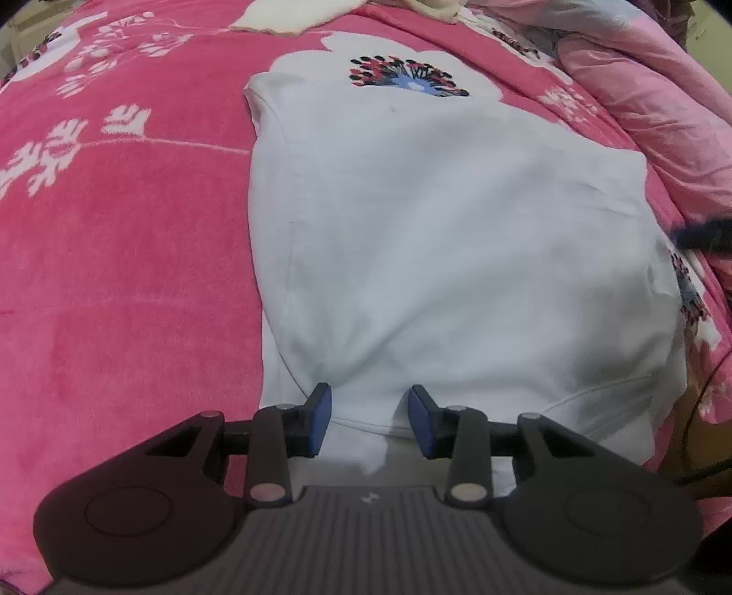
As far as I can tell, the spot at column 366, row 177 is 19.2 centimeters from the camera.
Along the camera's viewing axis, the spot at column 248, row 241 is 16.7 centimeters out.
Taking depth into account, the spot at column 366, row 177 and the spot at column 248, row 241 are 7.8 centimeters apart.
distance from the spot at column 287, row 134 to the spot at column 580, row 131 is roughly 37.0 centimeters
